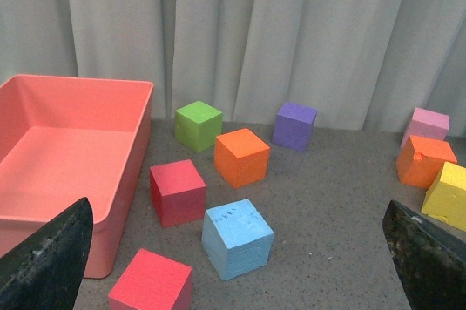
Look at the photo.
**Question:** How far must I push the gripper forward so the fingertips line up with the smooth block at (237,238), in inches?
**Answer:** 7.9 in

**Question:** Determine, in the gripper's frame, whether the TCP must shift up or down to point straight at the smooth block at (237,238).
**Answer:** down

